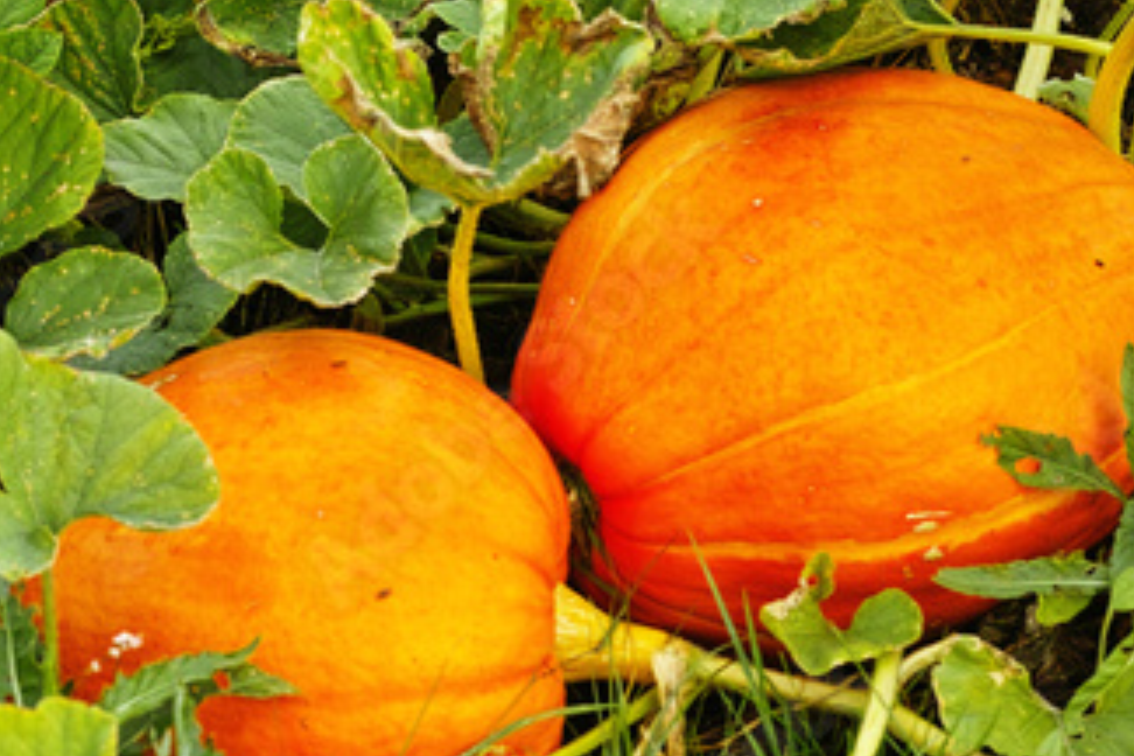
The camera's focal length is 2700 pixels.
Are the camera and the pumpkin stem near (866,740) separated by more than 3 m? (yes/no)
No

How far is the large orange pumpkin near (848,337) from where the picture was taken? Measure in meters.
1.32 m, roughly.

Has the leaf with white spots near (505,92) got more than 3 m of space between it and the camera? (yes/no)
No

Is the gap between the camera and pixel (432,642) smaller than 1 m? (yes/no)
No

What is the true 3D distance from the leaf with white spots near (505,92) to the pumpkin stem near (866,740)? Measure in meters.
roughly 0.36 m

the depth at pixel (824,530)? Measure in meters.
1.35 m.

